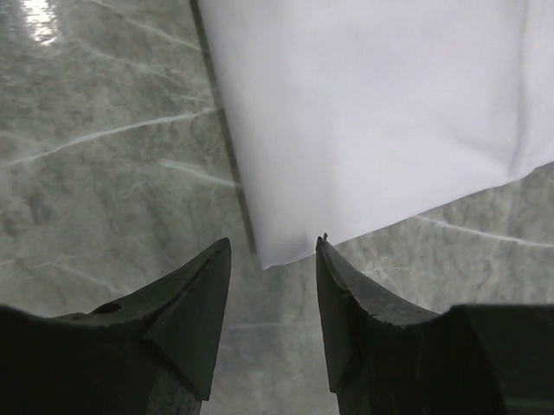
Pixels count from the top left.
In this picture, the white fabric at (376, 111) is left of the gripper or right? Tell me briefly.
Answer:
I'd say right.
how much further forward from the gripper tips to the white fabric
Tell me briefly.
Answer:
About 52 millimeters, forward only.
